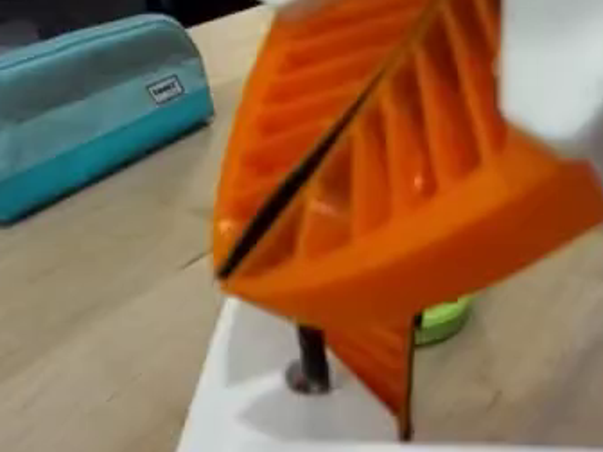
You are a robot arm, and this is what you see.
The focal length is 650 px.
nearer the camera? the spot at pixel (295, 99) or the spot at pixel (113, 309) Answer: the spot at pixel (295, 99)
Work out how far the spot at pixel (553, 217) is from the camera's viewpoint. (Unit: millimetres) Answer: 108 millimetres
What distance is there between the spot at pixel (300, 408) and the spot at pixel (295, 99), in millimetres? Answer: 74 millimetres
am i right that the spot at pixel (115, 158) is further from camera than the spot at pixel (438, 162) Answer: yes
